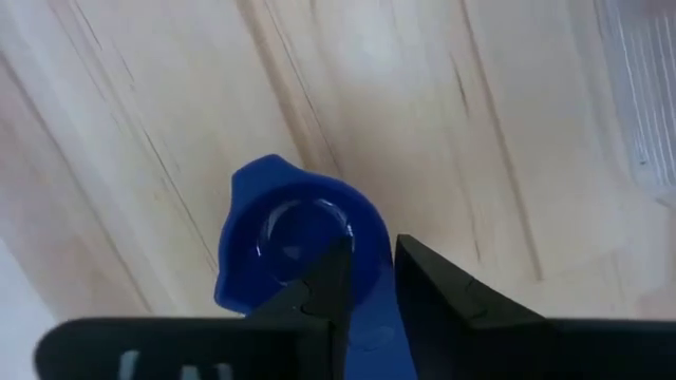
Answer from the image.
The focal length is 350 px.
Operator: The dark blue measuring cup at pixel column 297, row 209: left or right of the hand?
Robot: left
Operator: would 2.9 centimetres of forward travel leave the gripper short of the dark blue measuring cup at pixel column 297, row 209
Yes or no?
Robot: no
